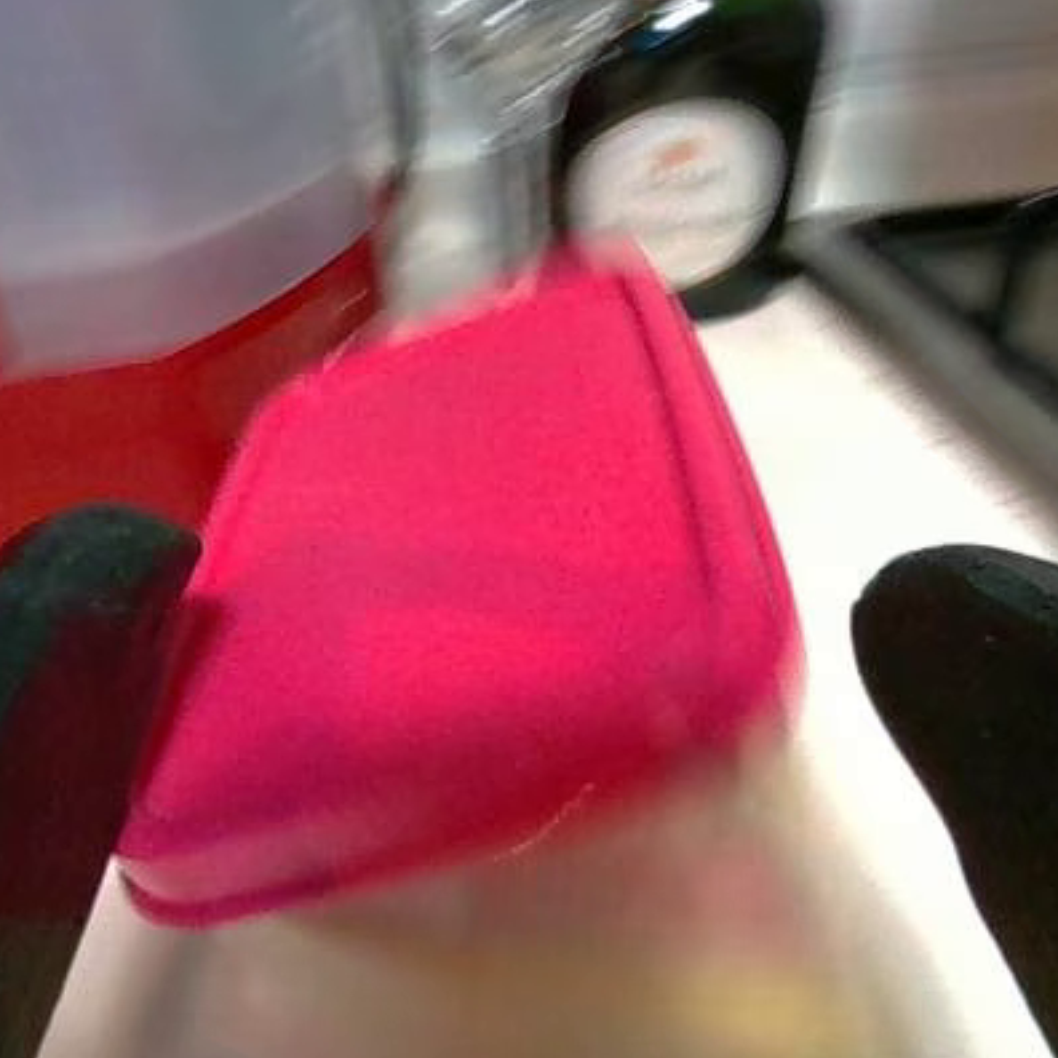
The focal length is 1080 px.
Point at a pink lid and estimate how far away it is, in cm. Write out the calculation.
Pixel: (490, 599)
Endpoints: (175, 701), (749, 474)
Apparent span = sqrt((749 - 175)**2 + (701 - 474)**2) = 617 px
Physical span ~ 6.0 cm
Distance = focal length * physical span / apparent span = 1080 * 6.0 / 617 = 10.5 cm
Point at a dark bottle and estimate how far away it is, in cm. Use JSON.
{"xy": [685, 118], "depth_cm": 28.4}
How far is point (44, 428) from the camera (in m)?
0.203
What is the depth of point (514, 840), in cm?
8.6
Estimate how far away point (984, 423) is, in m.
0.252
